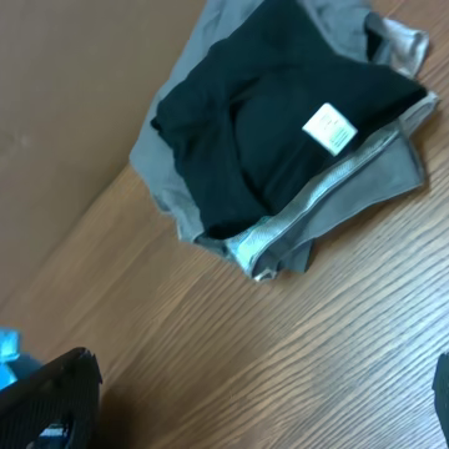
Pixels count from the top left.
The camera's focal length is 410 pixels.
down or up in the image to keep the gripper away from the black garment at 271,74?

down

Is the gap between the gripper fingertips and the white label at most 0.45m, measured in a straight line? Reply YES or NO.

YES

